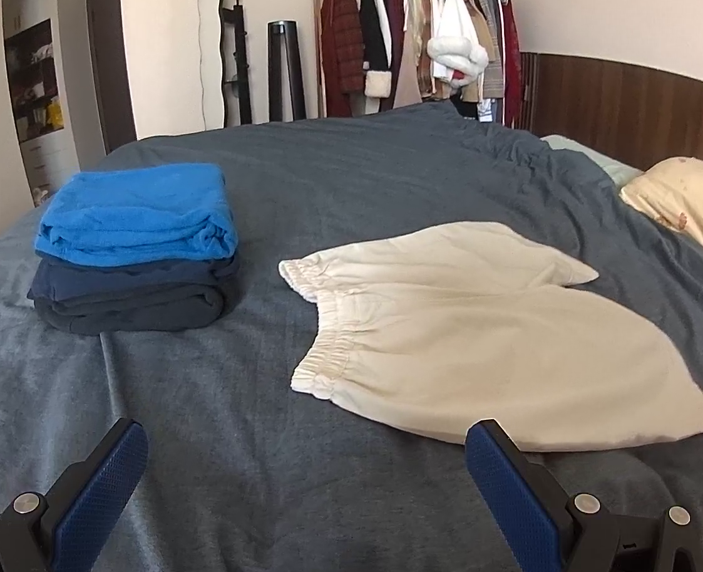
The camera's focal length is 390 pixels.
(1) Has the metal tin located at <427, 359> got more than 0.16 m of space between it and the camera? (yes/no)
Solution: No metal tin in this image
